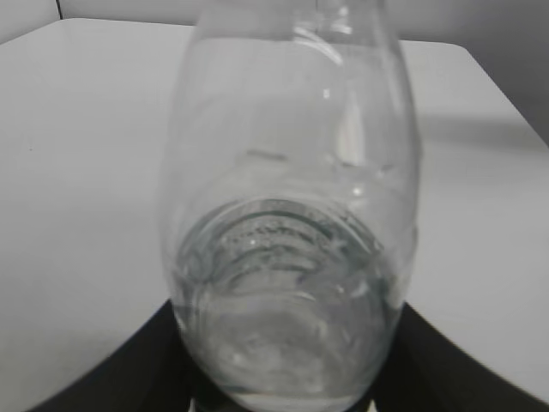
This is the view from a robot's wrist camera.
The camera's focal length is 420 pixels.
- farther-by the spot at (22, 20) vs the spot at (89, 232): 27.4 centimetres
- the spot at (505, 324) camera depth: 20.3 centimetres
- the spot at (87, 112) or the spot at (150, 39) in front: the spot at (87, 112)
